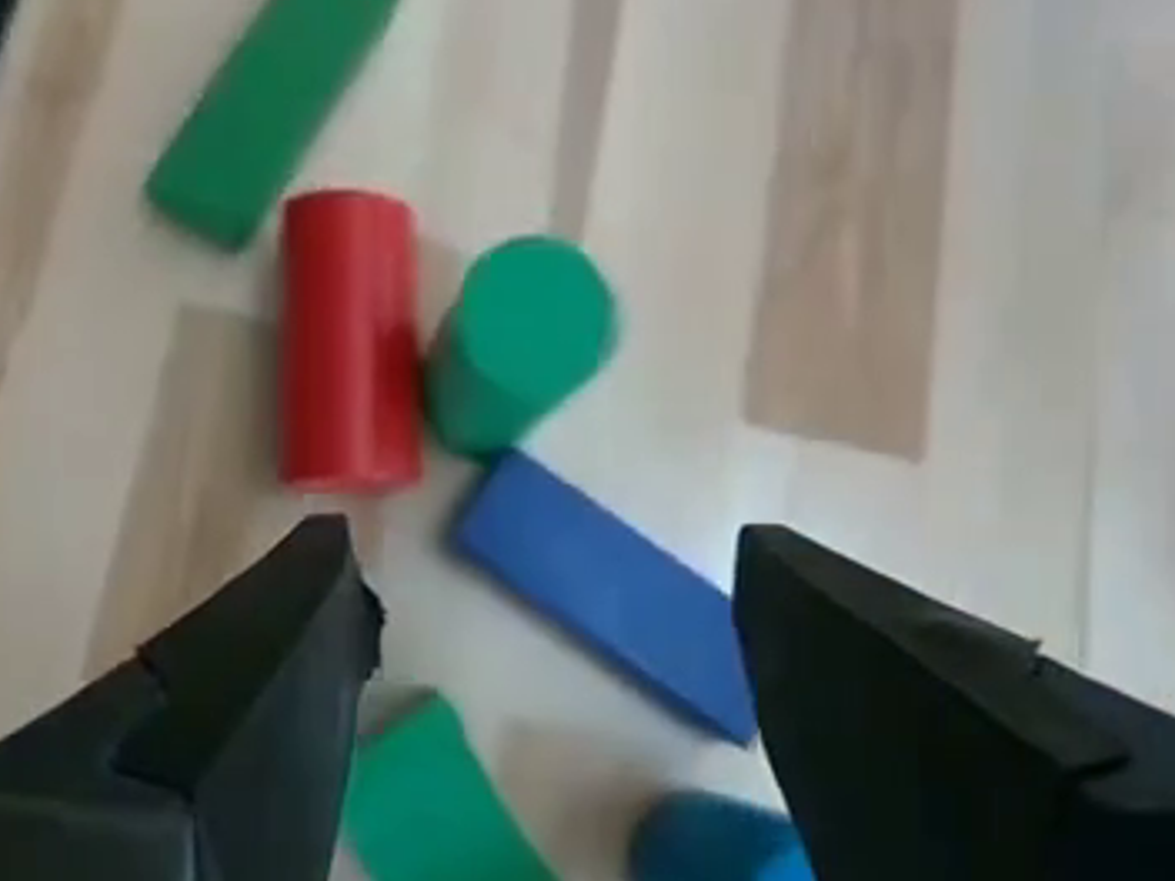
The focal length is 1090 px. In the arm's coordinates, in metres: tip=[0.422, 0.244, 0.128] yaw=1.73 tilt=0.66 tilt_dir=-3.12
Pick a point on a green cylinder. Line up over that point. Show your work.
Green cylinder: at (522, 345)
Where the gripper would land: (441, 640)
Gap right in the image ≈ 0.007 m
Gap up in the image ≈ 0.046 m
Image right, in the arm's axes = (cos(yaw), sin(yaw)) = (cos(1.73), sin(1.73)) = (-0.159, 0.987)
Image up, in the arm's axes = (-sin(yaw), cos(yaw)) = (-0.987, -0.159)
Move = gap right * image right + gap up * image up = 0.007 * (-0.159, 0.987) + 0.046 * (-0.987, -0.159) = (-0.047, 0.000) m
Target = tip + move = (0.422, 0.244) + (-0.047, 0.000) = (0.375, 0.244) m
Distance to move = sqrt((-0.047)^2 + 0.000^2) = 0.047 m
Lined up before moving (within 0.02 m)? 0.047 >= 0.02, so no
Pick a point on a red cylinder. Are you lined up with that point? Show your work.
Red cylinder: at (352, 378)
Where the gripper would land: (441, 640)
Gap right in the image ≈ -0.021 m
Gap up in the image ≈ 0.049 m
Image right, in the arm's axes = (cos(yaw), sin(yaw)) = (cos(1.73), sin(1.73)) = (-0.159, 0.987)
Image up, in the arm's axes = (-sin(yaw), cos(yaw)) = (-0.987, -0.159)
Move = gap right * image right + gap up * image up = -0.021 * (-0.159, 0.987) + 0.049 * (-0.987, -0.159) = (-0.045, -0.029) m
Target = tip + move = (0.422, 0.244) + (-0.045, -0.029) = (0.377, 0.215) m
Distance to move = sqrt((-0.045)^2 + (-0.029)^2) = 0.054 m
Lined up (within 0.02 m)? 0.054 >= 0.02, so no
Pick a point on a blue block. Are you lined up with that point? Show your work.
Blue block: at (539, 535)
Where the gripper would land: (441, 640)
Gap right in the image ≈ 0.019 m
Gap up in the image ≈ 0.021 m
Image right, in the arm's axes = (cos(yaw), sin(yaw)) = (cos(1.73), sin(1.73)) = (-0.159, 0.987)
Image up, in the arm's axes = (-sin(yaw), cos(yaw)) = (-0.987, -0.159)
Move = gap right * image right + gap up * image up = 0.019 * (-0.159, 0.987) + 0.021 * (-0.987, -0.159) = (-0.024, 0.015) m
Target = tip + move = (0.422, 0.244) + (-0.024, 0.015) = (0.398, 0.259) m
Distance to move = sqrt((-0.024)^2 + 0.015^2) = 0.028 m
Lined up (within 0.02 m)? 0.028 >= 0.02, so no
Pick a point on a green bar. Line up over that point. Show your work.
Green bar: at (272, 95)
Where the gripper would land: (441, 640)
Gap right in the image ≈ -0.040 m
Gap up in the image ≈ 0.116 m
Image right, in the arm's axes = (cos(yaw), sin(yaw)) = (cos(1.73), sin(1.73)) = (-0.159, 0.987)
Image up, in the arm's axes = (-sin(yaw), cos(yaw)) = (-0.987, -0.159)
Move = gap right * image right + gap up * image up = -0.040 * (-0.159, 0.987) + 0.116 * (-0.987, -0.159) = (-0.108, -0.058) m
Target = tip + move = (0.422, 0.244) + (-0.108, -0.058) = (0.314, 0.186) m
Distance to move = sqrt((-0.108)^2 + (-0.058)^2) = 0.123 m
Lined up before moving (within 0.02 m)? 0.123 >= 0.02, so no
